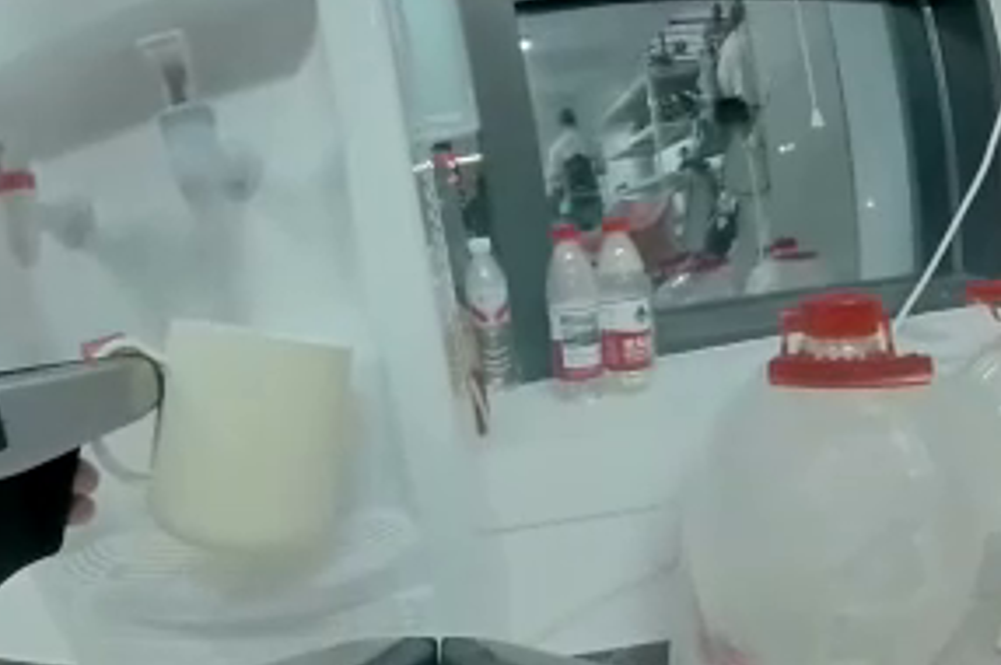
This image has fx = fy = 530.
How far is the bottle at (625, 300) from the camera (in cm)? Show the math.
Real size ≈ 21.9 cm
Endpoints: (619, 218), (632, 385)
Apparent size = √((632 - 619)² + (385 - 218)²) = 168 px
Distance from the camera = focal length × real size / apparent size = 530 × 21.9 / 168 = 69.1 cm
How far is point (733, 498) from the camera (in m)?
0.387
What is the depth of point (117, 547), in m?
0.277
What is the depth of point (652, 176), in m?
0.949
